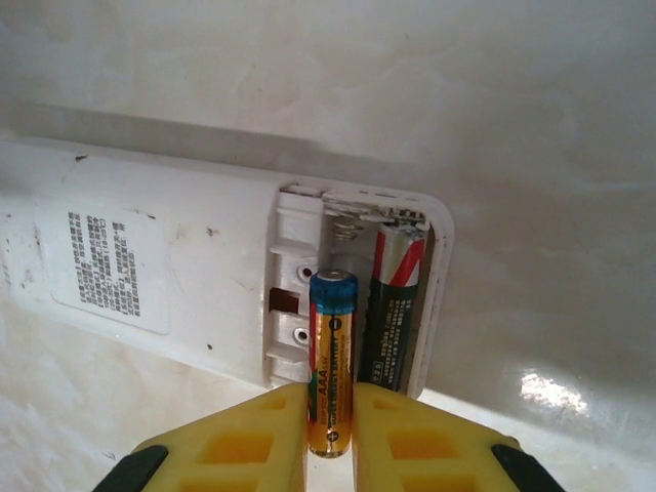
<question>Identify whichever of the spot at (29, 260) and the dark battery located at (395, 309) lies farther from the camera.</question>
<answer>The spot at (29, 260).</answer>
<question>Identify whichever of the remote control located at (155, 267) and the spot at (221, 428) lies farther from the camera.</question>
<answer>The remote control located at (155, 267).</answer>
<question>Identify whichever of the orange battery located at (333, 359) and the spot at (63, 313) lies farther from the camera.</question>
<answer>The spot at (63, 313).</answer>
